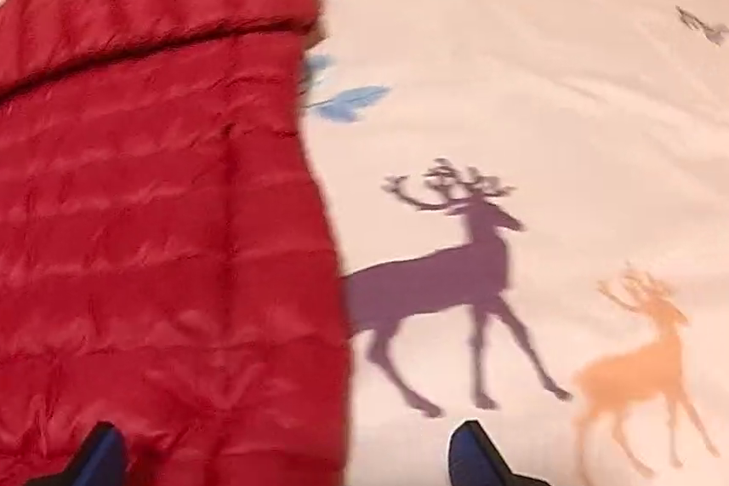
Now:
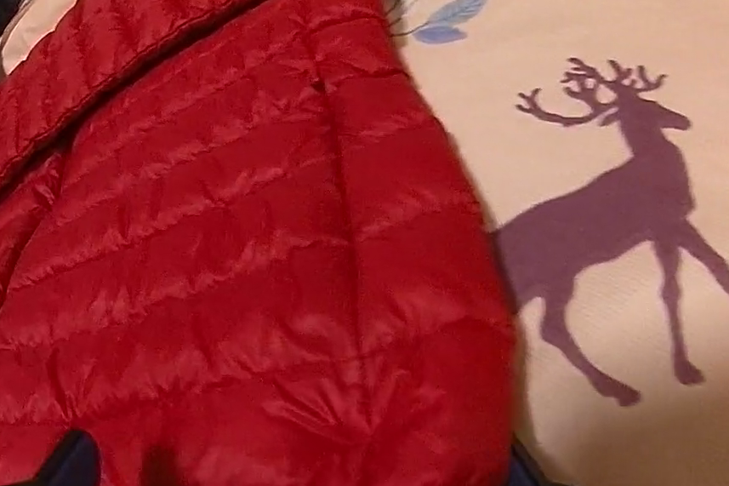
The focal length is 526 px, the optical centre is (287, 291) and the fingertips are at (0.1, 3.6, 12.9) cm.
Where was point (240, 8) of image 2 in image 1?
[173, 42]
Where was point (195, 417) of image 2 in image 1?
[77, 374]
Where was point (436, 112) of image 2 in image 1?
[319, 176]
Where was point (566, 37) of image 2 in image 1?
[442, 140]
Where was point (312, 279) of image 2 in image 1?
[195, 282]
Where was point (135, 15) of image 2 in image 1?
[80, 19]
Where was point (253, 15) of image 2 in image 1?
[185, 52]
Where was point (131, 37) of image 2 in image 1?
[71, 37]
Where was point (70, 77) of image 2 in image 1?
[3, 55]
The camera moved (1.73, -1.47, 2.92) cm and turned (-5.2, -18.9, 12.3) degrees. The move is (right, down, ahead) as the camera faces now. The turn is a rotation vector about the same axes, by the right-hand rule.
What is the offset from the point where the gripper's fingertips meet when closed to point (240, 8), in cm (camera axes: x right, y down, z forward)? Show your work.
Same point in image 1: (173, 42)
Lens distortion: too large to triangulate
Depth ≈ 23.9 cm
Right of the camera ≈ -2.4 cm
Down from the camera ≈ -14.4 cm
From the fingertips = (right, down, depth) - fingertips = (-2.4, -14.4, 23.9) - (0.1, 3.6, 12.9) = (-2.5, -18.0, 11.0) cm
Is that point where the fingertips would close? no
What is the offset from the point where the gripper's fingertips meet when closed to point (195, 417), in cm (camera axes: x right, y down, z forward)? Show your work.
Same point in image 1: (77, 374)
Lens distortion: too large to triangulate
Depth ≈ 13.0 cm
Right of the camera = (x - centre x) * depth / focal length = (195 - 287) * 13.0 / 526 = -2.3 cm
Down from the camera = (y - centre y) * depth / focal length = (417 - 291) * 13.0 / 526 = 3.1 cm
From the fingertips = (right, down, depth) - fingertips = (-2.3, 3.1, 13.0) - (0.1, 3.6, 12.9) = (-2.4, -0.5, 0.1) cm
Is that point where the fingertips would close? maybe
